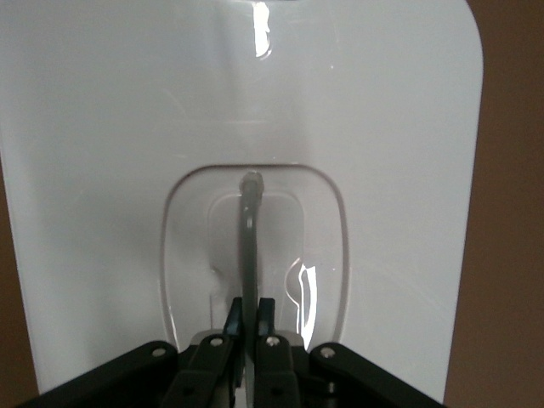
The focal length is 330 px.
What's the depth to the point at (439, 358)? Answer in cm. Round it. I'd say 25 cm.
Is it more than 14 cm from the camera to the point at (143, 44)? yes
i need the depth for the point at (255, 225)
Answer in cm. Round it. It's roughly 15 cm from the lens.
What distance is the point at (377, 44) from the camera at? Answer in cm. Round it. It's 21 cm away.
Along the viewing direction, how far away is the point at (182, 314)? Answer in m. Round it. I'd say 0.18 m.
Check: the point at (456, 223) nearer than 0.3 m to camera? yes
